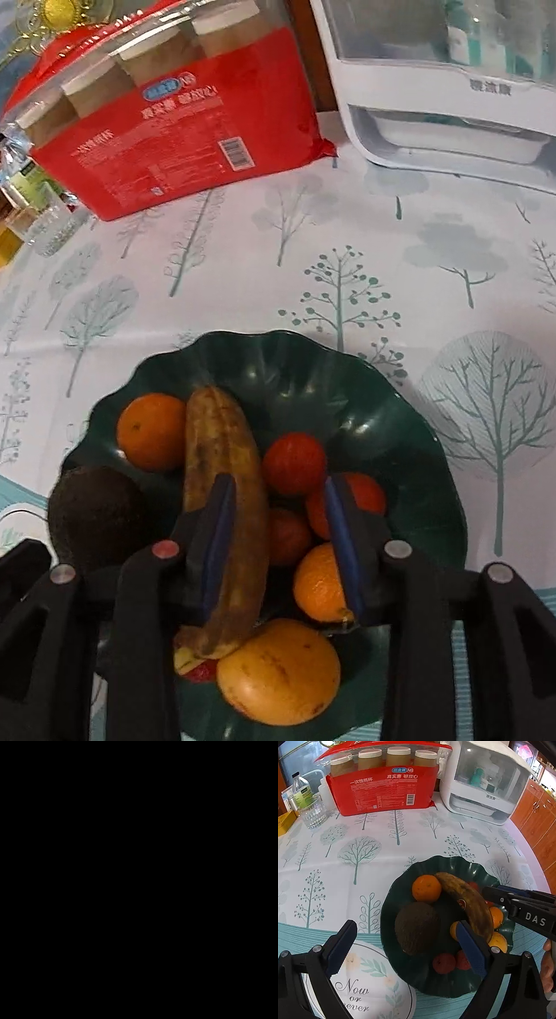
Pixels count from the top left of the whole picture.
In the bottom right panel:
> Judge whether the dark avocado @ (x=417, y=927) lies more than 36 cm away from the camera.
no
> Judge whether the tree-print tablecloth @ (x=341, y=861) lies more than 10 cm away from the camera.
yes
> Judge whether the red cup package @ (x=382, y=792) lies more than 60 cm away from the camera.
no
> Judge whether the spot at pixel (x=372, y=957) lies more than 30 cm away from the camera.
no
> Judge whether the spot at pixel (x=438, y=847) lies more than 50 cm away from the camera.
no
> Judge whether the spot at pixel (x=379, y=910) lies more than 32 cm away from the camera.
no
